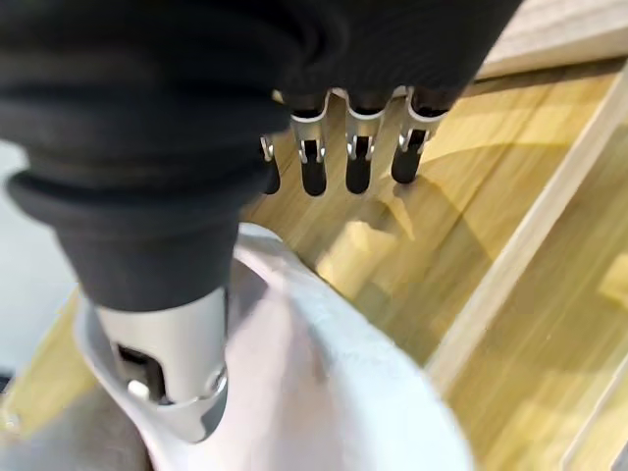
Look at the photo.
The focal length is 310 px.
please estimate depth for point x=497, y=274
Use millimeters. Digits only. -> 108
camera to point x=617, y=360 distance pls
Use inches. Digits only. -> 5.4
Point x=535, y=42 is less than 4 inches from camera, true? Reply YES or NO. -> NO
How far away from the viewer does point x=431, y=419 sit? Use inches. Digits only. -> 3.1
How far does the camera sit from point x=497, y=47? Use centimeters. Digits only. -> 14.8
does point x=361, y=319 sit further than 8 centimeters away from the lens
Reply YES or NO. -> YES
